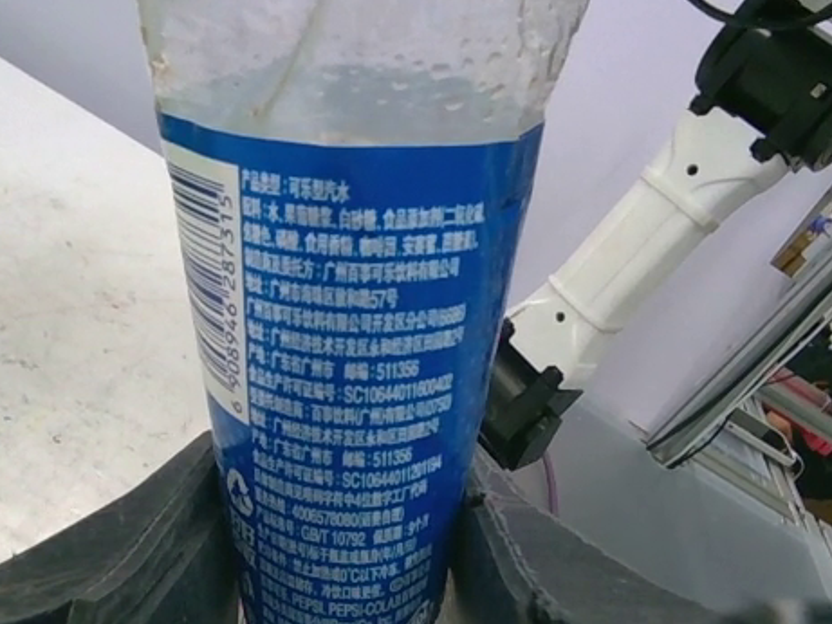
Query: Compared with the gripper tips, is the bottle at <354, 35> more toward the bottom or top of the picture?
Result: Top.
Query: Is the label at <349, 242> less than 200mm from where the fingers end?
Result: Yes.
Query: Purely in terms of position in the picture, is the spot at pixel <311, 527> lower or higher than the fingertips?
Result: Lower.
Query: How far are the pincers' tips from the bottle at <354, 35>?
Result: 94mm.
